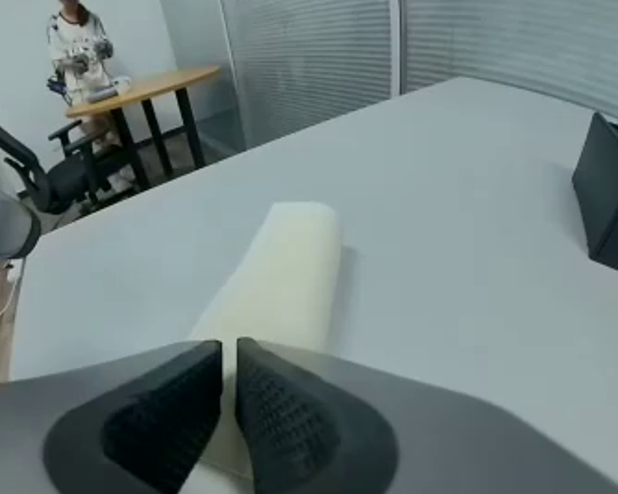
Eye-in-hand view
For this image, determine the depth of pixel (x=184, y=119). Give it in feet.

approx. 5.3 feet

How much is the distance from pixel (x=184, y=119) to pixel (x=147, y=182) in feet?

approx. 1.7 feet

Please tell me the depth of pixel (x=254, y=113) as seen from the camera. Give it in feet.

approx. 5.5 feet

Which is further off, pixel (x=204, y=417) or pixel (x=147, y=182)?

pixel (x=147, y=182)

